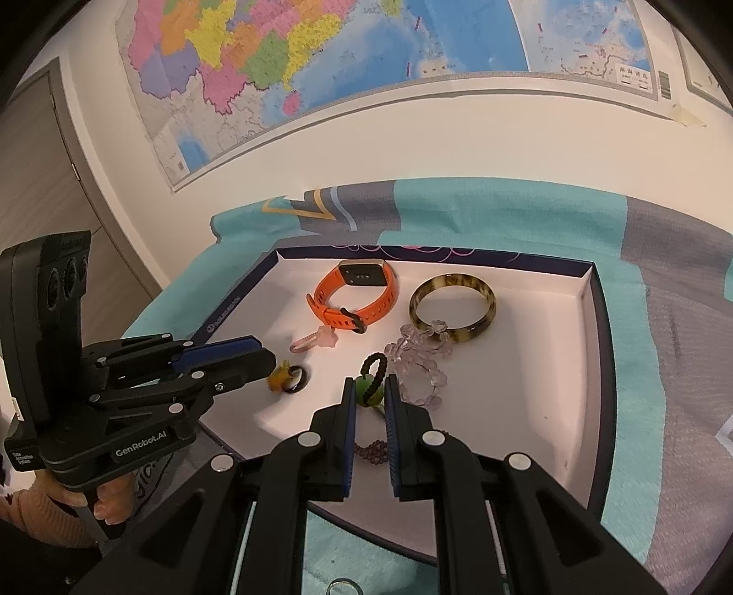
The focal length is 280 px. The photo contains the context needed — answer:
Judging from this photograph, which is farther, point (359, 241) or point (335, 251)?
point (359, 241)

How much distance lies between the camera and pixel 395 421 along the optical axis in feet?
0.292

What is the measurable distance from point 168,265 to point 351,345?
1207 mm

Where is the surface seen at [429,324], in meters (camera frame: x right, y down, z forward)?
(0.039, 0.005, 0.177)

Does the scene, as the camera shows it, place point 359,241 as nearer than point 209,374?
No

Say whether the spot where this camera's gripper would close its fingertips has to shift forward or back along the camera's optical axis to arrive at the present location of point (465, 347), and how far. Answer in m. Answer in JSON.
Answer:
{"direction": "forward", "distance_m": 0.039}

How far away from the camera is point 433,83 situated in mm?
196

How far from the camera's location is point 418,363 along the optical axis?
0.527ft

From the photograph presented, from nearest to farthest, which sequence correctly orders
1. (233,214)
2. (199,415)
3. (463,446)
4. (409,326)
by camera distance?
1. (463,446)
2. (199,415)
3. (409,326)
4. (233,214)

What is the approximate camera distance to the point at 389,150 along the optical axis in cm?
27.7

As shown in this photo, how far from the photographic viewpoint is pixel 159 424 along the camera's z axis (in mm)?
85

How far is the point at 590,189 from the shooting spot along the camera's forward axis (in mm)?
185

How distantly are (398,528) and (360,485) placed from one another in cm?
3.2

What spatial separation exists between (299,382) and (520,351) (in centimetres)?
14.5

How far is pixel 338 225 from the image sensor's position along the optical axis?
0.371m

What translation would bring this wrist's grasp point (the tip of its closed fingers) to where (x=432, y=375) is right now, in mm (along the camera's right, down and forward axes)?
(36, -3, 26)

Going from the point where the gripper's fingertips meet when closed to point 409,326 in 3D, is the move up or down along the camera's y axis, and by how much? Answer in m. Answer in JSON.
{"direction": "up", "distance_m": 0.030}

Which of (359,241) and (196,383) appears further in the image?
(359,241)

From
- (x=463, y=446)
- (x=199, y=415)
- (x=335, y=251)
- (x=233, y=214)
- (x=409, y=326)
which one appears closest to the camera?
(x=463, y=446)

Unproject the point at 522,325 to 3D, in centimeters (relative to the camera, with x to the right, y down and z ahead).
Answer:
(10.2, 0.6, 16.4)

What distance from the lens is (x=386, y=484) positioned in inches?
4.87

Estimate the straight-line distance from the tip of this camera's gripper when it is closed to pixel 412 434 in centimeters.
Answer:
4.8

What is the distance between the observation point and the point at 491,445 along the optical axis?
0.122 metres

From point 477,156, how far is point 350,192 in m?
0.160

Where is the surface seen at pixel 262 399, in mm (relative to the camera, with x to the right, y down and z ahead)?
(-75, 60, 186)

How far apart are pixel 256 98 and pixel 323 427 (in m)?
0.416

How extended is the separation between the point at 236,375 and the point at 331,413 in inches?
2.87
